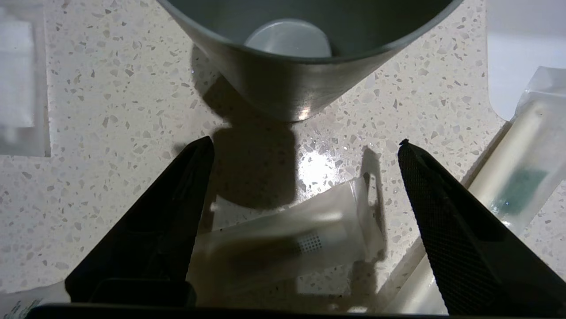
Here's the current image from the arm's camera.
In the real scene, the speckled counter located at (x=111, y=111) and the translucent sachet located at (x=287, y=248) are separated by 0.12 metres, point to point.
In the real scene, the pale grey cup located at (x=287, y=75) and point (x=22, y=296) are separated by 0.19 metres, point to point.
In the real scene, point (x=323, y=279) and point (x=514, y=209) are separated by 0.11 metres, point to point.
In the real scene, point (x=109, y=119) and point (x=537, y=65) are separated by 0.25 metres, point to point.
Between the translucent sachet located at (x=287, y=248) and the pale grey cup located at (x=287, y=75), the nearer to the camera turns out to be the pale grey cup.
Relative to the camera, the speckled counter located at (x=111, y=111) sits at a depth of 0.16 metres.
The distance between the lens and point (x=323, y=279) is 0.16 metres.
